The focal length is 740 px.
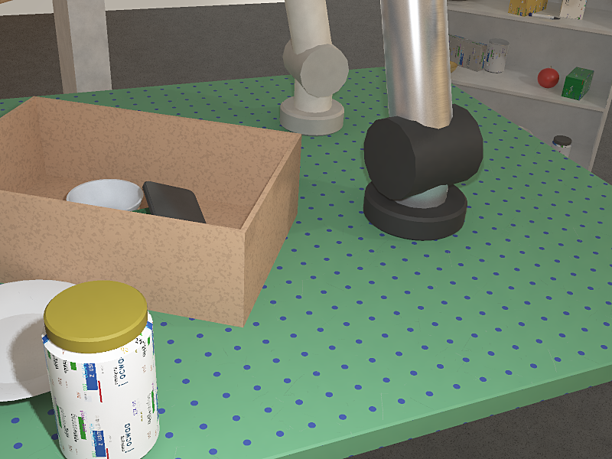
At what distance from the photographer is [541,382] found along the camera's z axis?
75.5cm

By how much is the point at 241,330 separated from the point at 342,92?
753 millimetres

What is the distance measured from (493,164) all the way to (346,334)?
20.46 inches

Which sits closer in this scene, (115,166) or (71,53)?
(115,166)

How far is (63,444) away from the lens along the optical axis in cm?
62.1

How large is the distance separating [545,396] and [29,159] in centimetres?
73.3

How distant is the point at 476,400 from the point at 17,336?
1.546ft

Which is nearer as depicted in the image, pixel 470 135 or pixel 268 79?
pixel 470 135

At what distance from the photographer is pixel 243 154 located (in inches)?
38.82

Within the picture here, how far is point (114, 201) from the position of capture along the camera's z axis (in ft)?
3.291

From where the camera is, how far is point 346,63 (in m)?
1.205

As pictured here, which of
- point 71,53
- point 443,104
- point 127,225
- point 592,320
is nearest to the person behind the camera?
point 127,225

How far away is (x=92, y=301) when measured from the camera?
1.944 feet

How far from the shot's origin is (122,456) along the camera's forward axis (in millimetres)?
618

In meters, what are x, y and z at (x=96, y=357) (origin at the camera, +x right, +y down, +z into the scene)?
(-0.159, 0.097, 0.562)

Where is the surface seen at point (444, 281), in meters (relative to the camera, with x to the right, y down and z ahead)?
(0.169, 0.064, 0.899)

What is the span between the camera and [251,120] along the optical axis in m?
1.294

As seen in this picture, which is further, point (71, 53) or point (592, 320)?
point (71, 53)

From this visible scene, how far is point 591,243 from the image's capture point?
996mm

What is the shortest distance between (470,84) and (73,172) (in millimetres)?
1852

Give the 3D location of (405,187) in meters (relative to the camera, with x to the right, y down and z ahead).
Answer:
(0.127, -0.053, 0.940)

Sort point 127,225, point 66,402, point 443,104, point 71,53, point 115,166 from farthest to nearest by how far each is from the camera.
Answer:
point 71,53 > point 115,166 > point 443,104 > point 127,225 > point 66,402

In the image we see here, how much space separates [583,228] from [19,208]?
2.409 ft
